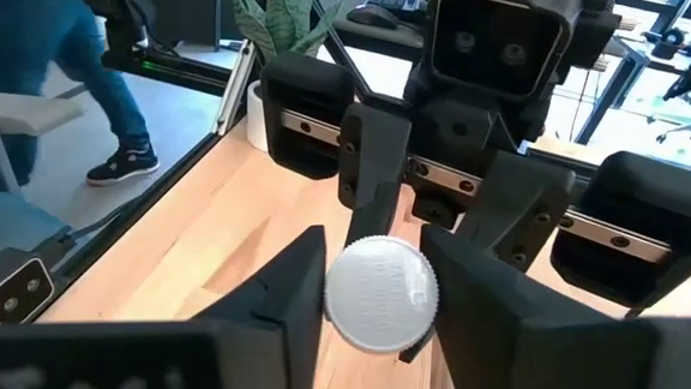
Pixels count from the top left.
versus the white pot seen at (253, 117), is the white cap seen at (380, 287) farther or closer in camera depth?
closer

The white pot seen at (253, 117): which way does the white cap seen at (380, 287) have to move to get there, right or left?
left

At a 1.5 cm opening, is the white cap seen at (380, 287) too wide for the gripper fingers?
yes

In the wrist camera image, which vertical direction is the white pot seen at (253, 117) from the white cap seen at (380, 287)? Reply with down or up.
up

